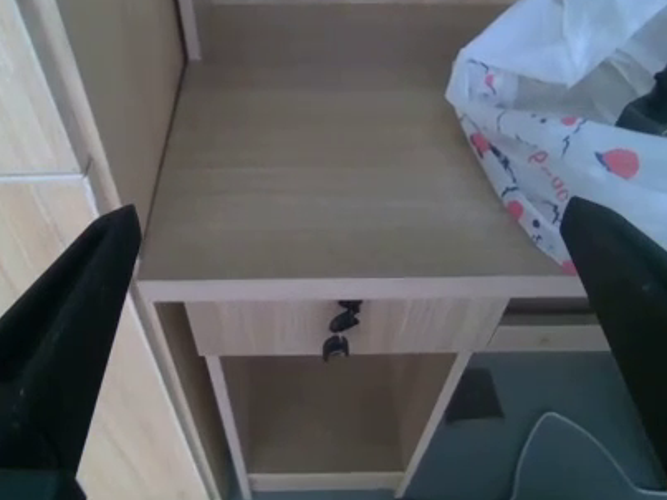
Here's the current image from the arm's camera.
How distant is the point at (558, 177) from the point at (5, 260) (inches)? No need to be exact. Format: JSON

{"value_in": 17}

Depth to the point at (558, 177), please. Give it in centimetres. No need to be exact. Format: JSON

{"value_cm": 44}

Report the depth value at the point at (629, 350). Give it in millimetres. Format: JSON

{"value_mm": 107}

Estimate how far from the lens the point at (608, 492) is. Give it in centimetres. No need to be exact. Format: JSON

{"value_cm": 105}

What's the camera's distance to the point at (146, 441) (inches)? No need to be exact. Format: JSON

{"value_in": 27}

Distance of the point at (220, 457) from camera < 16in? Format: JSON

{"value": false}

